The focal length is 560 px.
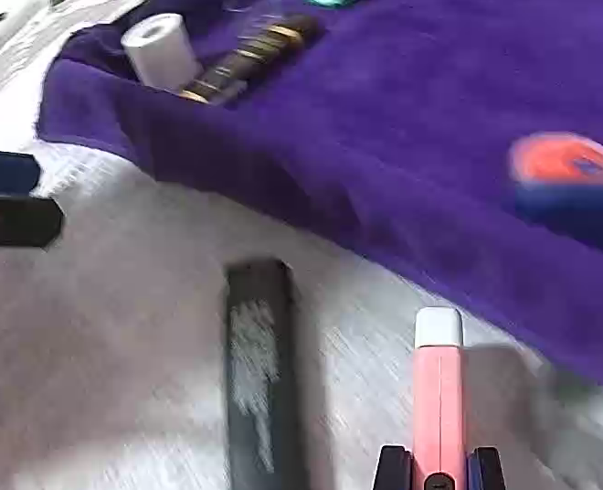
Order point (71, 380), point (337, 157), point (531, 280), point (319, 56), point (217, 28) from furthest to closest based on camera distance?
point (217, 28)
point (319, 56)
point (71, 380)
point (337, 157)
point (531, 280)

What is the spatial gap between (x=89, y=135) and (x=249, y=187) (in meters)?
0.118

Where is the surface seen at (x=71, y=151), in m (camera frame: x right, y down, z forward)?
(-0.120, -0.050, 0.270)

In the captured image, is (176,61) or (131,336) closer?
(131,336)

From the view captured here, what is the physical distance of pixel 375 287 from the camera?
0.172m

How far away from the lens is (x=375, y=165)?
0.151 meters

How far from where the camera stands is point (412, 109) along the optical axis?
0.702ft

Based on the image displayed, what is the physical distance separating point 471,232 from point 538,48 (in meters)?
0.139

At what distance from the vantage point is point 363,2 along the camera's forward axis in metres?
0.279

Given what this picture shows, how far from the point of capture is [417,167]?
0.633 ft

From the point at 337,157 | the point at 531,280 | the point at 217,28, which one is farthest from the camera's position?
the point at 217,28

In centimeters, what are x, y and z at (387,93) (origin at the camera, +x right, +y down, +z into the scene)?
(3.3, -6.2, 22.3)

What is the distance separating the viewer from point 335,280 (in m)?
0.177

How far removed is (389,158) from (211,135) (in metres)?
0.064

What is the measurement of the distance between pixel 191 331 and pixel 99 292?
0.048 m

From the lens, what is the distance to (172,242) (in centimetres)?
20.7

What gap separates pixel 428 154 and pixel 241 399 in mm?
107

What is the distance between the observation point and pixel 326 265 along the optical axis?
181mm

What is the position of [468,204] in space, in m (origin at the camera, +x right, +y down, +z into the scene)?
(0.041, -0.010, 0.134)

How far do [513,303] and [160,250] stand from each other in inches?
5.08

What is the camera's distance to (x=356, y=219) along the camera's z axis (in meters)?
0.165

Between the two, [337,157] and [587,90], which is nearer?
[337,157]
